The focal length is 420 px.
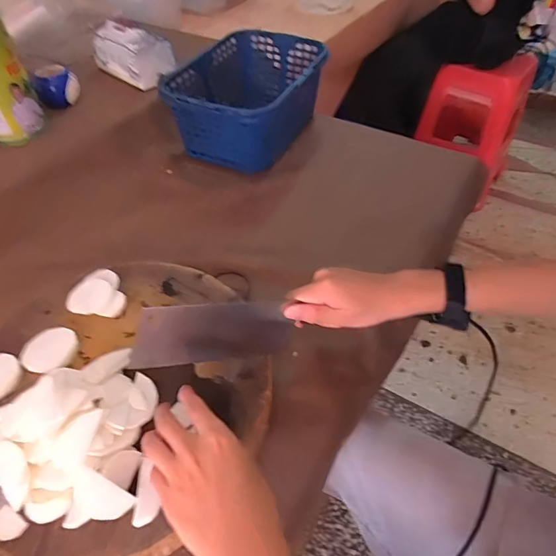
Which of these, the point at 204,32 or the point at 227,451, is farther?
the point at 204,32

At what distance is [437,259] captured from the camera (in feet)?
3.042

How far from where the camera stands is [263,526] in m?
0.308

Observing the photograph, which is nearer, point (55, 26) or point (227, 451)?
point (227, 451)

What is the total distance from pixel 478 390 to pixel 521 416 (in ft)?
0.436

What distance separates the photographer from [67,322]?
1.699 ft

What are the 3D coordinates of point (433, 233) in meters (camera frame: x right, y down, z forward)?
(0.336, -0.097, 0.902)

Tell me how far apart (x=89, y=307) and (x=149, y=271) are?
0.093m

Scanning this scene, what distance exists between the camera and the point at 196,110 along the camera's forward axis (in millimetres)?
695

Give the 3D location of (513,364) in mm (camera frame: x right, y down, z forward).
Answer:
(748, 274, 1319)

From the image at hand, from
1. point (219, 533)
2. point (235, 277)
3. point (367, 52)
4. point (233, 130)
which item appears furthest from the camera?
point (367, 52)

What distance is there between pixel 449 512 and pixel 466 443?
2.524 ft

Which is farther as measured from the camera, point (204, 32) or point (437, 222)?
point (204, 32)

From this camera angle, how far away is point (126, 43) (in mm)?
786

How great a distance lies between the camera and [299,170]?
86.7 cm

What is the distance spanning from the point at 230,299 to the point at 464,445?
94.0 cm

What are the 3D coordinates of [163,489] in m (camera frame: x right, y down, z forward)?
(-0.095, 0.176, 0.346)

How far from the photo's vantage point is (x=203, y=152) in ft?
2.559

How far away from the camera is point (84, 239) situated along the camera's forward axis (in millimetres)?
659

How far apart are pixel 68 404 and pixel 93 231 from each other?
0.348 m

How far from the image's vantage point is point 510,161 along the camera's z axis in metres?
1.995

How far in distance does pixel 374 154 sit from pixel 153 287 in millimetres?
532

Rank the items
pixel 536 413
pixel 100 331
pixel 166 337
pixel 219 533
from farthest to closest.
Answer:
pixel 536 413, pixel 100 331, pixel 166 337, pixel 219 533
